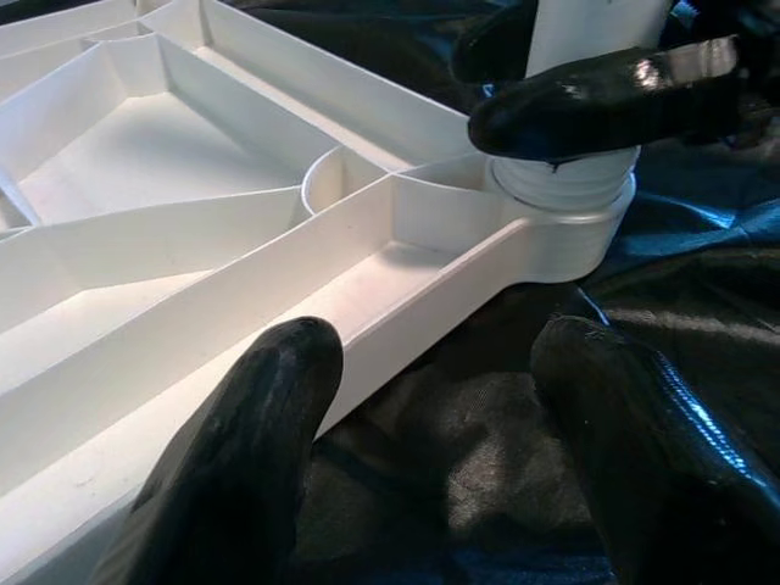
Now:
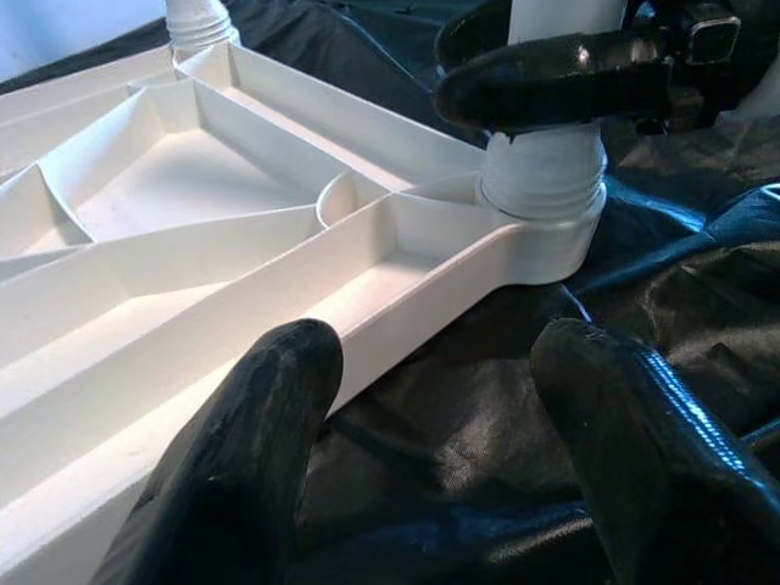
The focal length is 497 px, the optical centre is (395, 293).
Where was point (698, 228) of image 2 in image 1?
[727, 224]
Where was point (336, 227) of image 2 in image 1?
[325, 214]
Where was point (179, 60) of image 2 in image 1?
[142, 12]
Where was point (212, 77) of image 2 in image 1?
[180, 33]
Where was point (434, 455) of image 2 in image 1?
[434, 486]
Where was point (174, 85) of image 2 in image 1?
[136, 41]
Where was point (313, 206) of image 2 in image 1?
[298, 188]
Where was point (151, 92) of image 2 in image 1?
[109, 47]
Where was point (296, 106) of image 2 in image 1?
[278, 70]
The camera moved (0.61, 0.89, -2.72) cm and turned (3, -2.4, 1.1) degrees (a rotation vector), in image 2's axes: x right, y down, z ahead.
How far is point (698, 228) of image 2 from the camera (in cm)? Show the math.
In image 1: (727, 224)
Lens distortion: small
With the camera's turn undone = (727, 224) rotated by (-3, 2.4, -1.1) degrees = (755, 242)
Shift in x = 755 - 698 = 57 px
Pixels from centre = 755 - 395 = 360 px
Depth = (focal length * move right - pixels from centre * move ahead) / shift = (497 * 0.61 - 360 * (-2.72)) / 57 = (303.17 - (-979.2)) / 57 = 1282.37 / 57 = 22.5 cm
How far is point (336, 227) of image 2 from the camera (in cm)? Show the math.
In image 1: (325, 214)
Lens distortion: small
With the camera's turn undone = (325, 214) rotated by (-3, 2.4, -1.1) degrees = (345, 242)
Shift in y = 242 - 227 = 15 px
Pixels from centre = 242 - 293 = -51 px
Depth = (focal length * move down - pixels from centre * move ahead) / shift = (497 * 0.89 - (-51) * (-2.72)) / 15 = (442.33 - 138.72) / 15 = 303.61 / 15 = 20.2 cm
